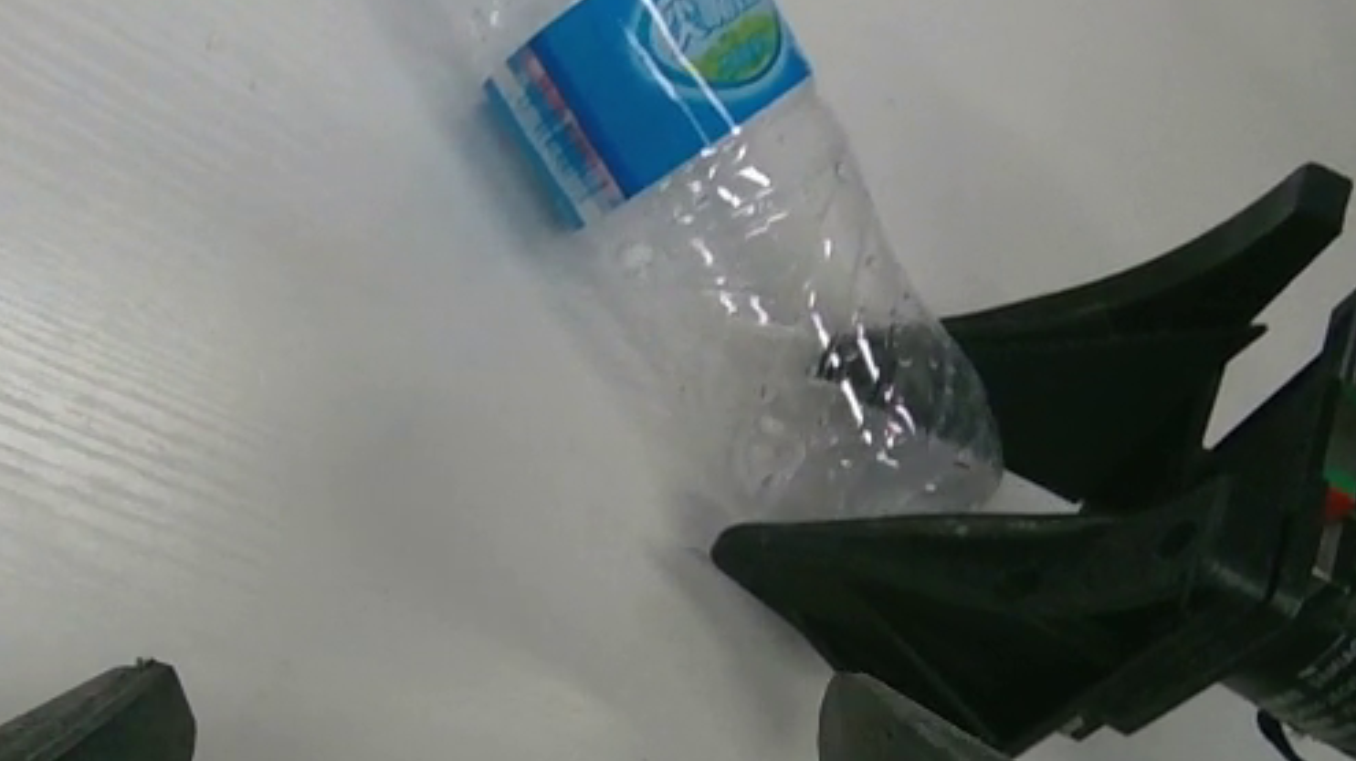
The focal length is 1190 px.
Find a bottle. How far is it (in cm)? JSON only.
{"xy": [645, 69], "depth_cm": 24.8}
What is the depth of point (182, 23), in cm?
25.1
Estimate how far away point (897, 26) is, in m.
0.35
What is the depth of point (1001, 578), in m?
0.24
